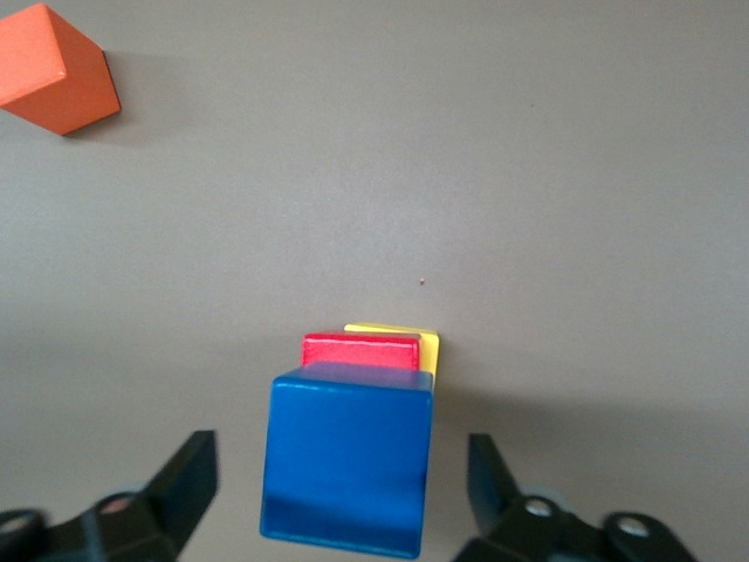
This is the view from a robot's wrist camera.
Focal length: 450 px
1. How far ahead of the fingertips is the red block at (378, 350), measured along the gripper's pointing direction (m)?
0.022 metres forward.
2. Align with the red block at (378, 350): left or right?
My answer: right.
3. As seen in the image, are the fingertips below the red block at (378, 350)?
Yes.
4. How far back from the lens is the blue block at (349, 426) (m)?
0.134 metres or so.
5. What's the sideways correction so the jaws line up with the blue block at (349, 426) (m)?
Around 0.002 metres to the right.
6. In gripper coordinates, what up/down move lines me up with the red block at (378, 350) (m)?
It's 0.030 metres up.
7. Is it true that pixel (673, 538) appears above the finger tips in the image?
No.
